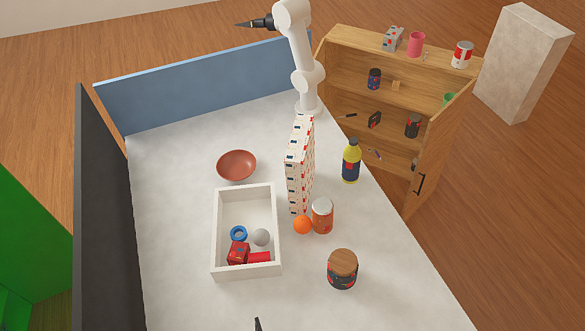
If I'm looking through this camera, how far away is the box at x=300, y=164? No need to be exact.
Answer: 1037 millimetres
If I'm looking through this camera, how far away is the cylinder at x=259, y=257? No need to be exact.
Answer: 1121 millimetres
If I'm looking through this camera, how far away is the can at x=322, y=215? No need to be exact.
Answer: 1110 millimetres
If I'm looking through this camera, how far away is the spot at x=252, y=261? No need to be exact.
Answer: 1121 millimetres
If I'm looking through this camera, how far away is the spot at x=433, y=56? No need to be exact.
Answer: 1823 millimetres
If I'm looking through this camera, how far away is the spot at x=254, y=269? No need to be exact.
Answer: 1071 millimetres
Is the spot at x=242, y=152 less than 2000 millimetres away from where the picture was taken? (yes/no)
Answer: yes
